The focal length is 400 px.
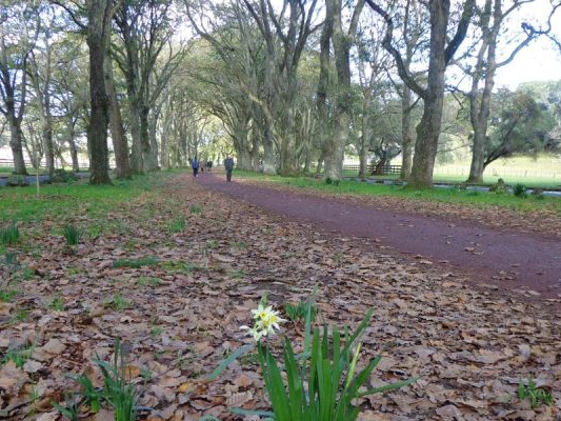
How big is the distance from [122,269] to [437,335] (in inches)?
141

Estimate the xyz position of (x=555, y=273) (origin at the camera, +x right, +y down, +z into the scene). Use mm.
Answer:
(3552, 811, 5349)

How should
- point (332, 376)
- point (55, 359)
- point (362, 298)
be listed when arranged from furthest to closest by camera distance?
1. point (362, 298)
2. point (55, 359)
3. point (332, 376)

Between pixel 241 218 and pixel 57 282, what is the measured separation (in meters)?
5.67

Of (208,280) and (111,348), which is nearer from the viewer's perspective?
(111,348)

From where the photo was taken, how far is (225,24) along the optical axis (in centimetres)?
2964

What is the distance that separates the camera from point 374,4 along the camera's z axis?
681 inches

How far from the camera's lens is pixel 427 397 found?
8.23 ft

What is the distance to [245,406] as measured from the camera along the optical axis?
89.5 inches

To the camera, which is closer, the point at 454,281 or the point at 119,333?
the point at 119,333

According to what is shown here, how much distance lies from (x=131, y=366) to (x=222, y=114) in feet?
163

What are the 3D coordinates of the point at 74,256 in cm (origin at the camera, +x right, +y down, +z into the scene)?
(-285, 63, 550)

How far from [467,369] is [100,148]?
16.0 metres

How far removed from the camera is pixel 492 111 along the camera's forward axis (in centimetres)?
3545

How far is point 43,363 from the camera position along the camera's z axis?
2.61m

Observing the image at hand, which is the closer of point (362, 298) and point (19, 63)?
point (362, 298)

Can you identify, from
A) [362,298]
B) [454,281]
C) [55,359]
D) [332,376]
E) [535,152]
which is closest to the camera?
[332,376]

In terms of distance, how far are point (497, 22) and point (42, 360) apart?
25579 mm

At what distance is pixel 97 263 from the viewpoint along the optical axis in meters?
5.18

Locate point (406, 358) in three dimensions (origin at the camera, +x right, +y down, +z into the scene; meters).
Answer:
(0.92, 1.08, 2.98)

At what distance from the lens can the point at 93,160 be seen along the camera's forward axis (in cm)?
1637

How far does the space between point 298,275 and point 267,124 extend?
91.0 ft

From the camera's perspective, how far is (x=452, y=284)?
4.86m
